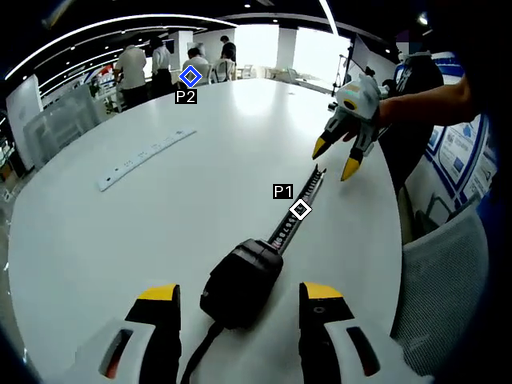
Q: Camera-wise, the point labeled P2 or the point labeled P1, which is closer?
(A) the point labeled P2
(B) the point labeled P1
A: B
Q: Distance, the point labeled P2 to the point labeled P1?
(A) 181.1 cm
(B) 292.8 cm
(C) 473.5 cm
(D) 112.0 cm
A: B
